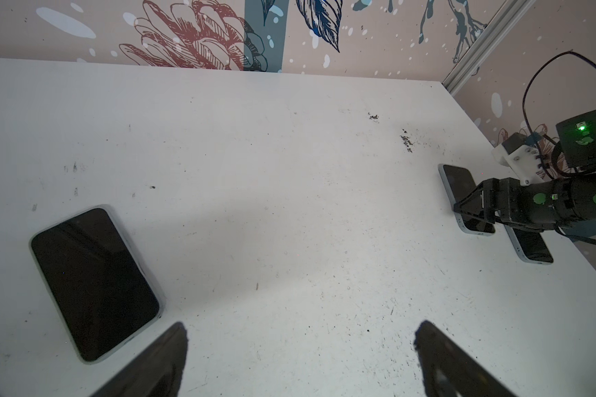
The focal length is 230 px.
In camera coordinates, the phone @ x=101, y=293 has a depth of 0.240 m.
